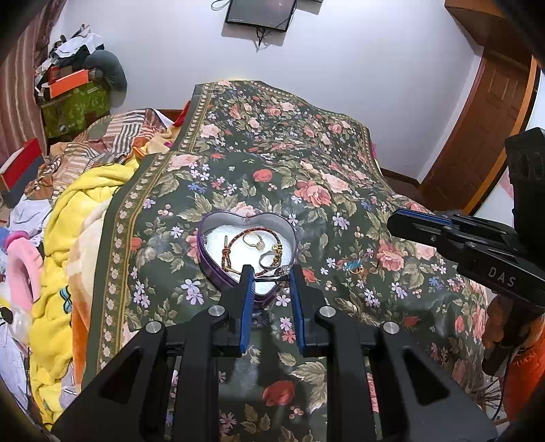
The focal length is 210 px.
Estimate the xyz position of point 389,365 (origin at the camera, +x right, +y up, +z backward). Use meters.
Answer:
(0.038, -0.048, -0.048)

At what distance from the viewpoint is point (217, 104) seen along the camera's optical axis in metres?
0.548

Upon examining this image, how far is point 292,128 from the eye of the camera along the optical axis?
0.635 metres

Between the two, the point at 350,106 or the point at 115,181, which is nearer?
the point at 115,181

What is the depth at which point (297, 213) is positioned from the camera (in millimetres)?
276

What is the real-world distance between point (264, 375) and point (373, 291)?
6.77 inches

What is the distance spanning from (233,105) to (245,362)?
653 millimetres

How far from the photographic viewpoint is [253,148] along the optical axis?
537 millimetres

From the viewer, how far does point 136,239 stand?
19.7 cm

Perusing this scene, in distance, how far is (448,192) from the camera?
1535 millimetres

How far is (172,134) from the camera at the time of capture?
0.561m

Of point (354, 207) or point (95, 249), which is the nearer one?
point (95, 249)

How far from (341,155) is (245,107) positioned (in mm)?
373

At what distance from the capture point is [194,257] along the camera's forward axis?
204 mm

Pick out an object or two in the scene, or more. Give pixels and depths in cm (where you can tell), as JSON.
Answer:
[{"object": "dark screen", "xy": [260, 13]}, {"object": "floral bedspread", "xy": [306, 163], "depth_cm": 36.2}, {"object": "yellow blanket", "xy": [64, 238]}, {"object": "gold ring", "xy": [253, 240]}, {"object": "silver ring", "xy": [266, 260]}, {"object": "reddish-brown beaded bracelet", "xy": [235, 243]}]

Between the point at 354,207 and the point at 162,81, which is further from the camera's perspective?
the point at 162,81

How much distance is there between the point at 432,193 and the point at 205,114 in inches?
88.69

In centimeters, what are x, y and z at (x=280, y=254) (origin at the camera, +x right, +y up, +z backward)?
(0.7, -3.5, -20.9)
